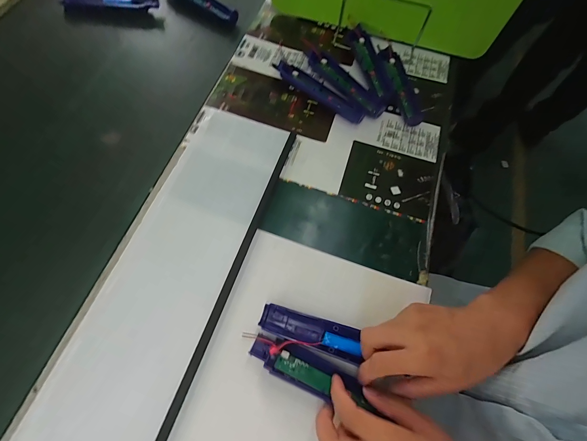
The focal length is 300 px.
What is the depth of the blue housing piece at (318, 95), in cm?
48.7
